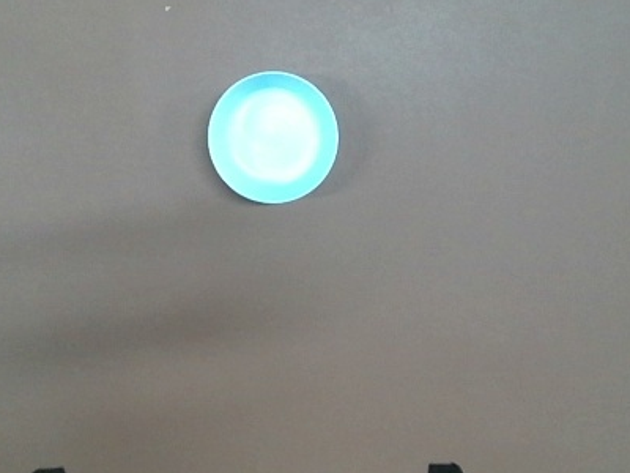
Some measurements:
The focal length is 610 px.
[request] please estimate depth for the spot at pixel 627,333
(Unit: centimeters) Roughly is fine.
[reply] about 66 cm
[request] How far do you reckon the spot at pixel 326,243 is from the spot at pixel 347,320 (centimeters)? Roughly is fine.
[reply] about 9 cm
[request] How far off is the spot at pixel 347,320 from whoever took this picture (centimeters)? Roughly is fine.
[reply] about 64 cm
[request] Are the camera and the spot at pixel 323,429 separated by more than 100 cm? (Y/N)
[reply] N
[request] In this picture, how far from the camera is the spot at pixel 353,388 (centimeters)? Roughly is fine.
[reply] about 66 cm
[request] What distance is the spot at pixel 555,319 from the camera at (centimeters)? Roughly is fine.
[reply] about 65 cm
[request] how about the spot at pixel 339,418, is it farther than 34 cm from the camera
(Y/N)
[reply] Y
